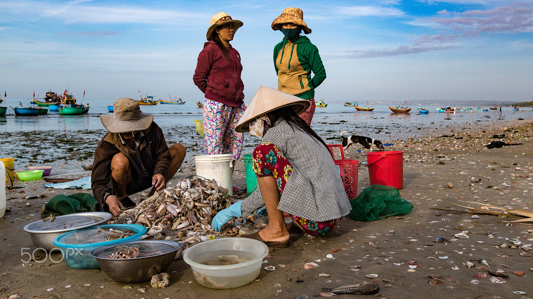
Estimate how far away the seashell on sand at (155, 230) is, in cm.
341.6
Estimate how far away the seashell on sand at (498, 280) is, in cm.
221.9
